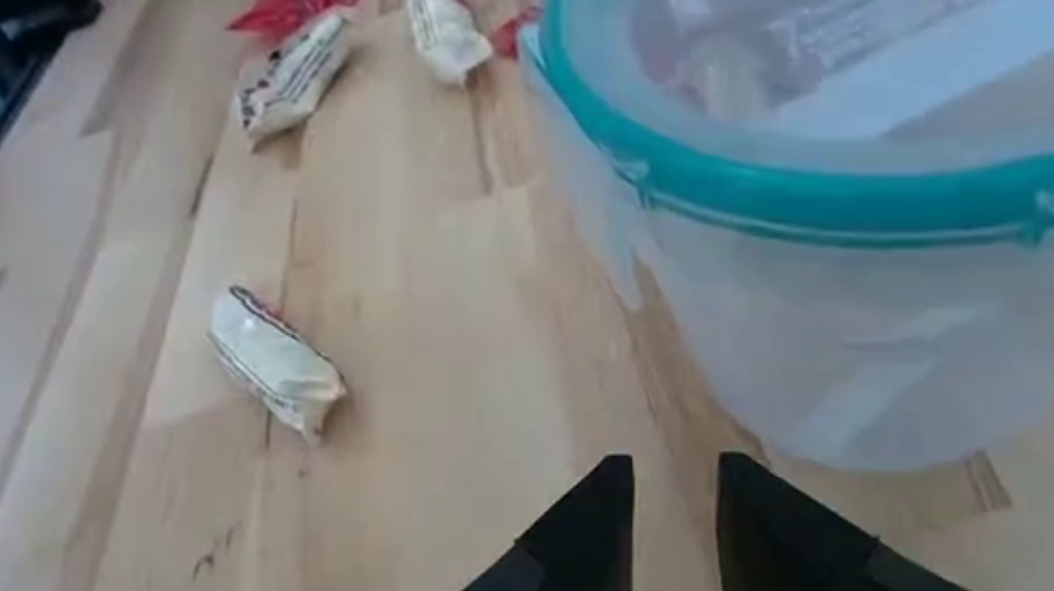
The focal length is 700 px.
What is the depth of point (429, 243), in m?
0.231
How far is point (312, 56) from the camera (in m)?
0.301
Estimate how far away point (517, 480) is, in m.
0.170
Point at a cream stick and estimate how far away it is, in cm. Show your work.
Location: (276, 359)
Endpoints: (252, 384), (295, 333)
Size in pixels = √((295 - 252)² + (384 - 333)²) = 67 px
Real size ≈ 1.8 cm
Depth = focal length × real size / size in pixels = 700 × 1.8 / 67 = 18.8 cm
